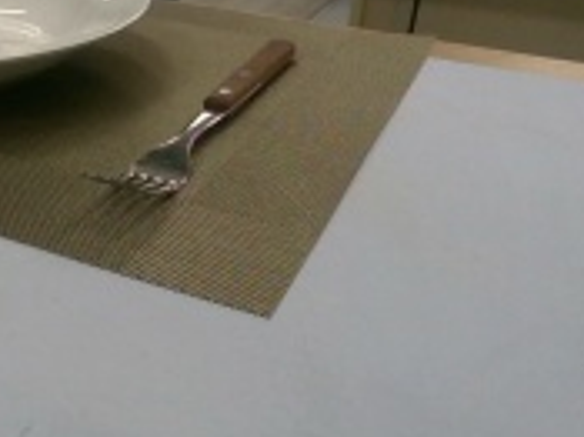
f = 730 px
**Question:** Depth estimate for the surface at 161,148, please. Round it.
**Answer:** 0.31 m

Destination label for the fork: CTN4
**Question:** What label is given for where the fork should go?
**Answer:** The fork should go to CTN4.

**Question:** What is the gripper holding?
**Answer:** Nothing visible

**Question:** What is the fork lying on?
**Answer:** A woven placemat

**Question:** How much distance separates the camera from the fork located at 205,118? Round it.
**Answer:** 0.33 m

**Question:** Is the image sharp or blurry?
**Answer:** Slightly blurry and grainy

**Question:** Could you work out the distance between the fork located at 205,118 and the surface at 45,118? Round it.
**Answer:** 0.08 m

